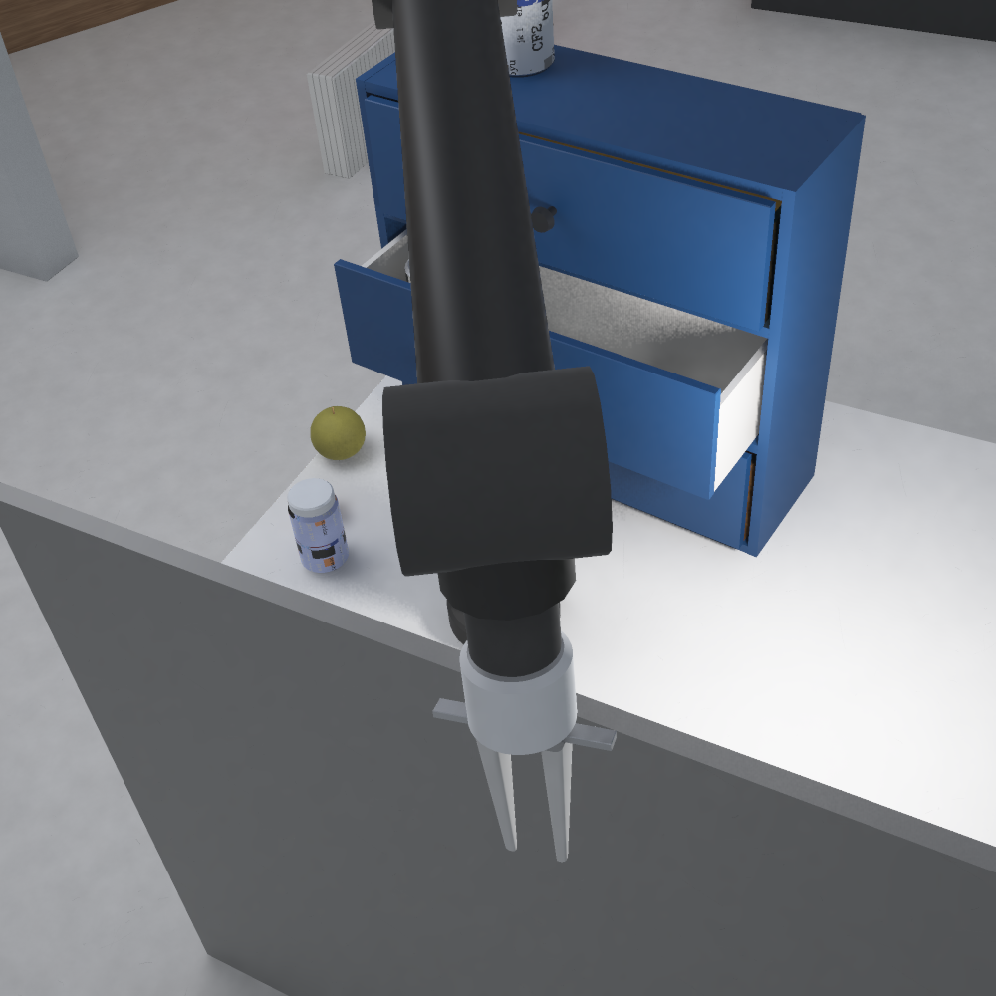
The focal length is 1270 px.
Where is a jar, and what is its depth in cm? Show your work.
Location: (317, 525)
Endpoints: (306, 479), (329, 571)
Apparent size = √((329 - 306)² + (571 - 479)²) = 95 px
Actual size ≈ 11.9 cm
Distance from the camera = focal length × actual size / apparent size = 1270 × 11.9 / 95 = 159.1 cm
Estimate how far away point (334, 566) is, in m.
1.550
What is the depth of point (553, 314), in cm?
156.5
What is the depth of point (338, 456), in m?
1.678
